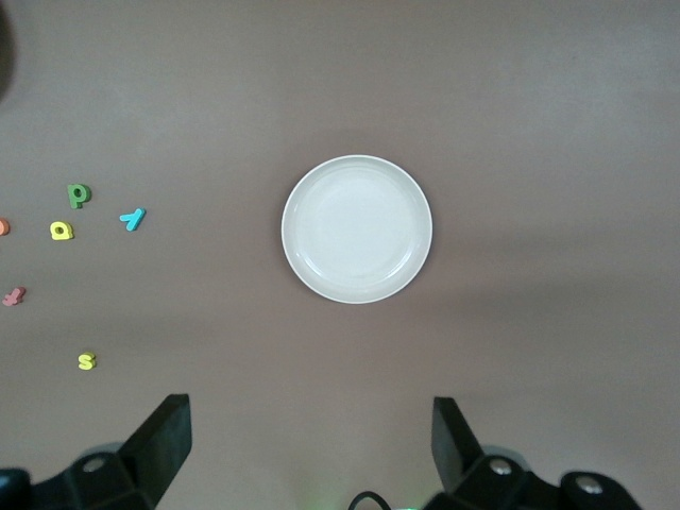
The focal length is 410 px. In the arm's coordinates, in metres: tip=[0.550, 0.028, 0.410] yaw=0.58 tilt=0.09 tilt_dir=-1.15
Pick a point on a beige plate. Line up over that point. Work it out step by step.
Beige plate: pixel (358, 227)
Going straight down, the gripper lands at: (335, 239)
Offset right in the image ≈ 0.031 m
Offset up in the image ≈ 0.015 m
Image right, in the arm's axes = (cos(yaw), sin(yaw)) = (cos(0.58), sin(0.58)) = (0.836, 0.548)
Image up, in the arm's axes = (-sin(yaw), cos(yaw)) = (-0.548, 0.836)
Move = offset right × image right + offset up × image up = 0.031 × (0.836, 0.548) + 0.015 × (-0.548, 0.836) = (0.018, 0.030) m
Goal = tip + move = (0.550, 0.028) + (0.018, 0.030) = (0.568, 0.058) m
Distance to move = √(0.018² + 0.030²) = 0.035 m
Already lined up (within 0.02 m)? 0.035 ≥ 0.02, so no
